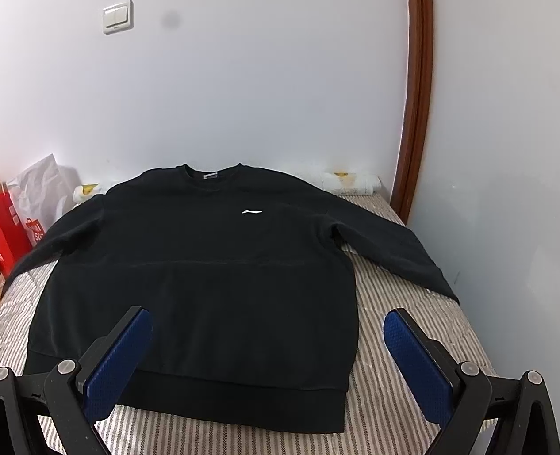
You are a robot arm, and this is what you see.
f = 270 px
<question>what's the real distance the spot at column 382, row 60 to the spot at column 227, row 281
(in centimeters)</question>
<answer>66.8 cm.</answer>
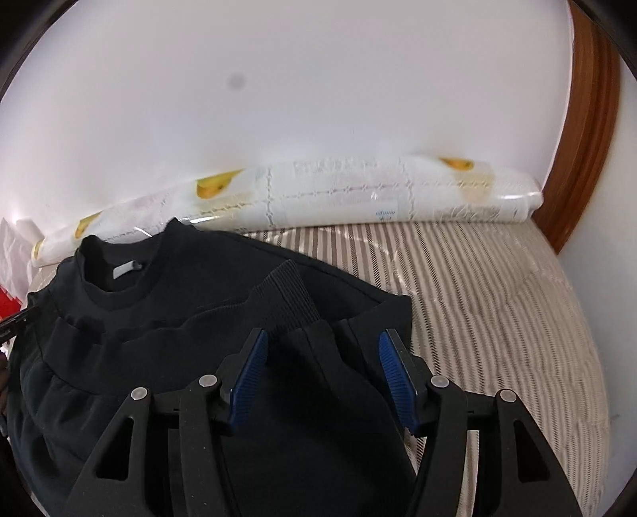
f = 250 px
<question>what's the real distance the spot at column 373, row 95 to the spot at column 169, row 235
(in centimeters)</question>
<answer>22.4 cm.</answer>
